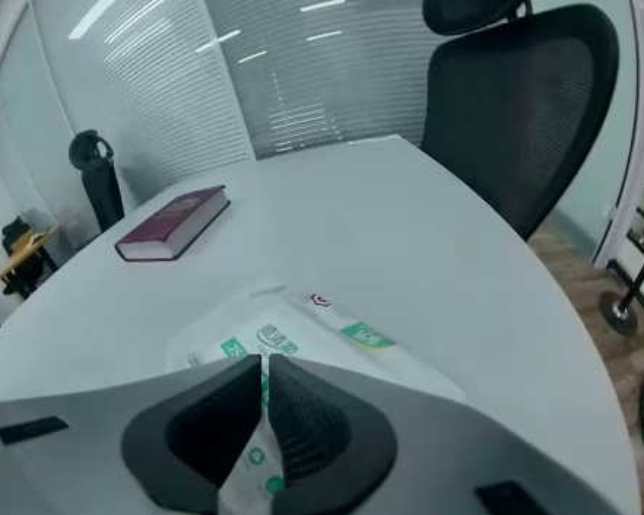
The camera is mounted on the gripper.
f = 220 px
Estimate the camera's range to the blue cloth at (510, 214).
I can't spot any blue cloth.
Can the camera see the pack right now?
yes
